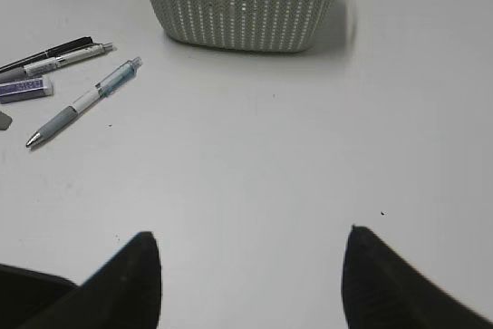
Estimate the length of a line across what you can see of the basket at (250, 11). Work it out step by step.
Physical size ≈ 17.8 cm
Opposite edges: (154, 11), (326, 11)
Size in the image = 326 - 154 = 172 px
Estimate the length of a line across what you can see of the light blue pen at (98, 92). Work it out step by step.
Physical size ≈ 14.6 cm
Opposite edges: (27, 147), (141, 60)
Size in the image = √((141 - 27)² + (147 - 60)²) = 143 px
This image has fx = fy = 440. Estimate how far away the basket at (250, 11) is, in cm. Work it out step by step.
Depth = focal length × physical size / size in the image = 440 × 17.8 / 172 = 45.5 cm
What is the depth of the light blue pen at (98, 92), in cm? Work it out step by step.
Depth = focal length × physical size / size in the image = 440 × 14.6 / 143 = 44.9 cm
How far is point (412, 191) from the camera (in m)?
0.404
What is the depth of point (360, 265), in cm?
10.6
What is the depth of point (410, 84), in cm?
48.0
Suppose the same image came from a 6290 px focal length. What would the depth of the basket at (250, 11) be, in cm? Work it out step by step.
Depth = focal length × physical size / size in the image = 6290 × 17.8 / 172 = 650.9 cm
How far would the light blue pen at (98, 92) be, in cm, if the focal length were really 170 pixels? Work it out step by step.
Depth = focal length × physical size / size in the image = 170 × 14.6 / 143 = 17.4 cm
